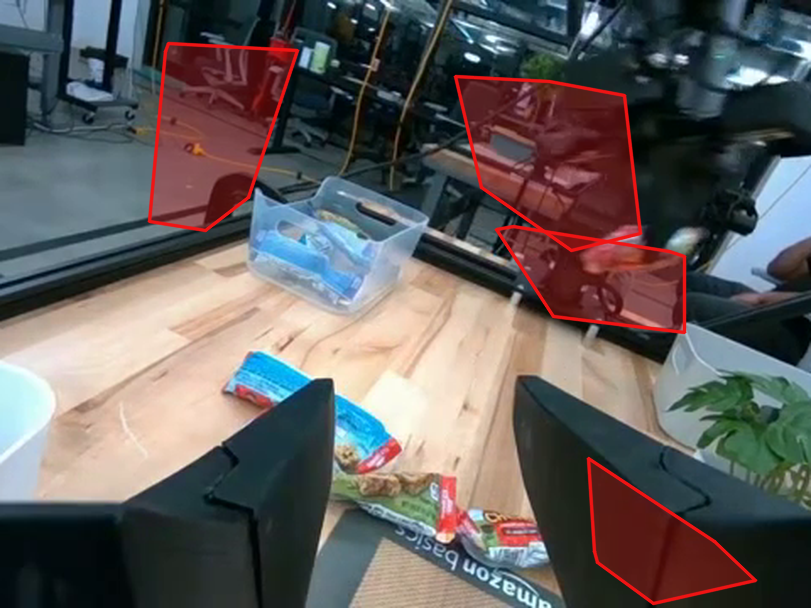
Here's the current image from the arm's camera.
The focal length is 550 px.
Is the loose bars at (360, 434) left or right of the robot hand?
I'm going with left.
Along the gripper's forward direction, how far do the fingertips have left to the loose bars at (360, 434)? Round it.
It's 20 cm.
